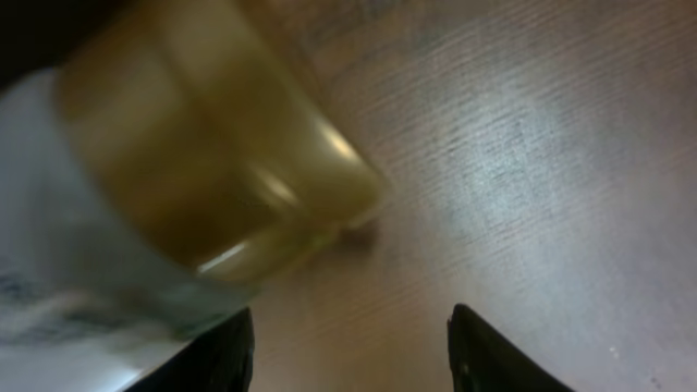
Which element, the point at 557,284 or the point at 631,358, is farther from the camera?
the point at 631,358

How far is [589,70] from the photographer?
97mm

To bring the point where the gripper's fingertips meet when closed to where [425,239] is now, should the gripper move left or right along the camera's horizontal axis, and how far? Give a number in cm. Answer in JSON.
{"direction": "right", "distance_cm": 2.6}

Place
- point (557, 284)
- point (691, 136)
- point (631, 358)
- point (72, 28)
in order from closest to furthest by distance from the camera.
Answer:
point (72, 28)
point (691, 136)
point (557, 284)
point (631, 358)

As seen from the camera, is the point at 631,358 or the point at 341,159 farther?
the point at 631,358

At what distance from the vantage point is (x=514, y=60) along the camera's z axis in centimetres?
9.2

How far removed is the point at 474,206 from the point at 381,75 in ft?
0.174

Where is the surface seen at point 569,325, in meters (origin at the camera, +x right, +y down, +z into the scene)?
(0.099, 0.058, 0.155)

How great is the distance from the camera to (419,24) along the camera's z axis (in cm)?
8.4

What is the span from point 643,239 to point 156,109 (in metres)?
0.173

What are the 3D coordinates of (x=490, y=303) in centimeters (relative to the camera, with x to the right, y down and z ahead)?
(5.7, 4.3, 13.8)

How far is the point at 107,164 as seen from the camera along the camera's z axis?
85 mm

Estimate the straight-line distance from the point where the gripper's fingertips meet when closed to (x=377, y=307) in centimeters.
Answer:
3.5

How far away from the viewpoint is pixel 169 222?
0.306 feet

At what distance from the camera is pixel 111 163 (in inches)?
3.35

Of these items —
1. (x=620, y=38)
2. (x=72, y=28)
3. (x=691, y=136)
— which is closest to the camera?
(x=72, y=28)

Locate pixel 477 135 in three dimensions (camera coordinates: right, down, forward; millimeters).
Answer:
(38, -17, 101)

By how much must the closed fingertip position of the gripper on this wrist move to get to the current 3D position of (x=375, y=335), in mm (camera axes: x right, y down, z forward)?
(12, 19, 40)

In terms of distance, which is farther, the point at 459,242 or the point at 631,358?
the point at 631,358

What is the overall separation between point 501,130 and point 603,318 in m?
0.117

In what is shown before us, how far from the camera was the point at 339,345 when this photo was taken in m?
0.134

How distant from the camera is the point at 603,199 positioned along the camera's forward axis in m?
0.122

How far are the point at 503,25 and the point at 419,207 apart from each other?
0.176 feet

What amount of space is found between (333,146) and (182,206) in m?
0.043

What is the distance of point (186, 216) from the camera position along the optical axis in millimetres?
93

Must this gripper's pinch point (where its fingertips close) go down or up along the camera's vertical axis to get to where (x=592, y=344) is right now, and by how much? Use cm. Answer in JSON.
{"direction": "down", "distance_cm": 3.6}

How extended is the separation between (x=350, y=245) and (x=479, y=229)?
44 mm
